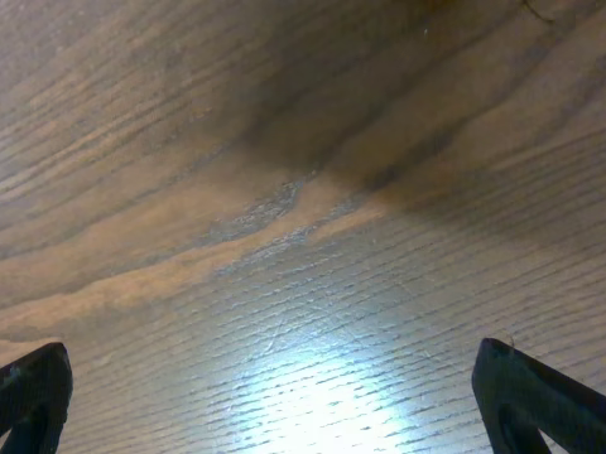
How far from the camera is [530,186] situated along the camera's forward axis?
16.1cm

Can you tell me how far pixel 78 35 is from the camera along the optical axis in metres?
0.190

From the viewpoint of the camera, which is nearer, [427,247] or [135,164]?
[427,247]

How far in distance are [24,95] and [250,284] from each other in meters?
0.152

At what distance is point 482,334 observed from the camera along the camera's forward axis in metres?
0.167

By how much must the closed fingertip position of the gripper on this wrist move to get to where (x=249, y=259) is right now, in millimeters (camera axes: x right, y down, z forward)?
(-16, -20, 87)

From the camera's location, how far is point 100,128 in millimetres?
191

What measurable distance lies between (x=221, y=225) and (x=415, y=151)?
0.289 ft

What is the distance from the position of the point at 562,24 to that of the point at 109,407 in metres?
0.257

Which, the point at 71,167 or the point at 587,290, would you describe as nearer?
the point at 587,290

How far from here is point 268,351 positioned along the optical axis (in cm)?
18.2

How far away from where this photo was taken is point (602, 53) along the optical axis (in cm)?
15.5

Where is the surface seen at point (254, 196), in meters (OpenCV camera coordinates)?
(-0.022, -0.014, 0.180)

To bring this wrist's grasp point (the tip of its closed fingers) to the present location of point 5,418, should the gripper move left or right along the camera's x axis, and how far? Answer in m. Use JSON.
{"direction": "left", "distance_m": 0.047}

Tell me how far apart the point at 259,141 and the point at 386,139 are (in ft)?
0.176

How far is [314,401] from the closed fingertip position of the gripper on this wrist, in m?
0.095

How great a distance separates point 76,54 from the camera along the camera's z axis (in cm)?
19.1

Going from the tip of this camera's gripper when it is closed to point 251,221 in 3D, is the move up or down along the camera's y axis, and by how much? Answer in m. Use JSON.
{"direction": "up", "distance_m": 0.037}

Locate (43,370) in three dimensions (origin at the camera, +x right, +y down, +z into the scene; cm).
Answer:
(-5.5, 3.0, 8.2)

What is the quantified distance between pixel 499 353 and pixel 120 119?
18.0 centimetres

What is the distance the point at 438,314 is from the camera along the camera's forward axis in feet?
0.554

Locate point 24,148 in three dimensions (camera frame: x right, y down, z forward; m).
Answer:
(-0.144, -0.041, 0.199)

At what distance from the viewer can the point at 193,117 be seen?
0.600 ft

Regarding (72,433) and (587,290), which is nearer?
(587,290)
